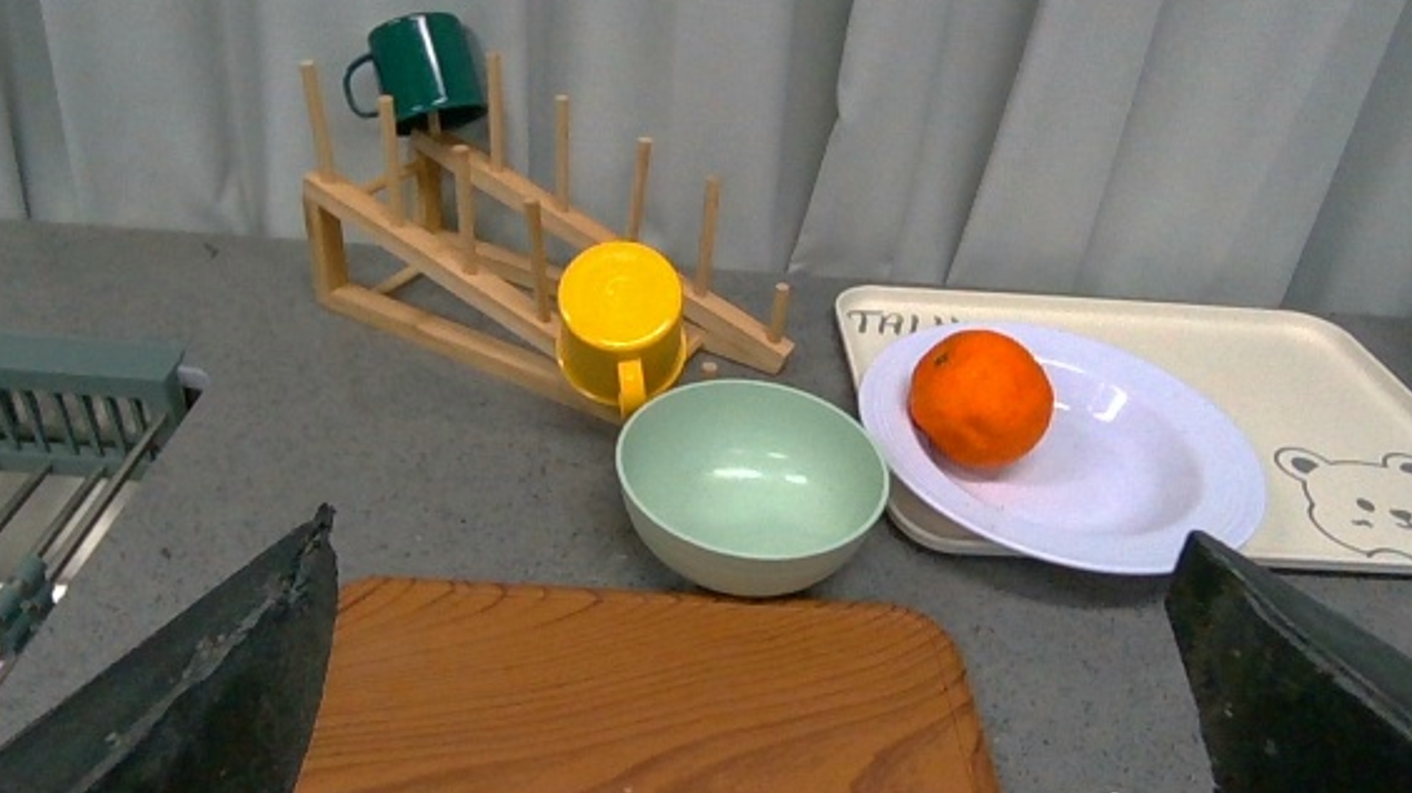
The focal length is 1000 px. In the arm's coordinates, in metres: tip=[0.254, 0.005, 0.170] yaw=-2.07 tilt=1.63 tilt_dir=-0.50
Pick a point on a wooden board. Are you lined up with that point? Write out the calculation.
Wooden board: at (629, 789)
Where the gripper would land if lowered vertically: below the image
Gap right in the image: about -0.012 m
Gap up in the image: about 0.199 m
Image right, in the arm's axes = (cos(yaw), sin(yaw)) = (cos(-2.07), sin(-2.07)) = (-0.479, -0.878)
Image up, in the arm's axes = (-sin(yaw), cos(yaw)) = (0.878, -0.479)
Move = gap right * image right + gap up * image up = -0.012 * (-0.479, -0.878) + 0.199 * (0.878, -0.479) = (0.180, -0.085) m
Goal = tip + move = (0.254, 0.005) + (0.180, -0.085) = (0.434, -0.080) m
Length of the move = sqrt(0.180^2 + (-0.085)^2) = 0.199 m
Lined up (within 0.02 m)? 0.199 >= 0.02, so no
